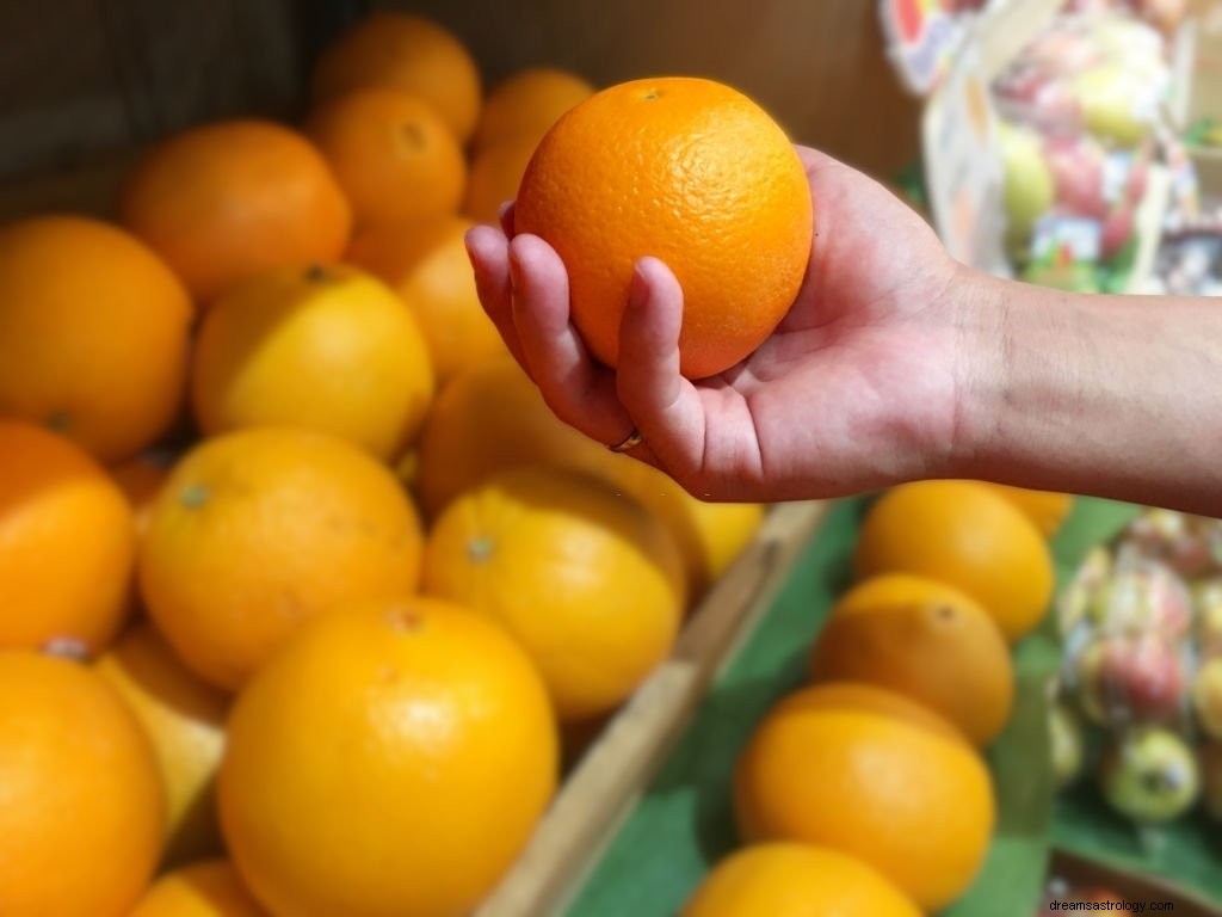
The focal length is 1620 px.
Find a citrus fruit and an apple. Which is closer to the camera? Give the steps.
Citrus fruit: at (673, 211), depth ~ 46.8 cm
Apple: at (1150, 775), depth ~ 83.5 cm
Depths: 46.8 < 83.5
Closer to the camera: citrus fruit
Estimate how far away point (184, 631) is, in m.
0.626
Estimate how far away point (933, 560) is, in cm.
82.2
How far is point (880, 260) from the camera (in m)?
0.562
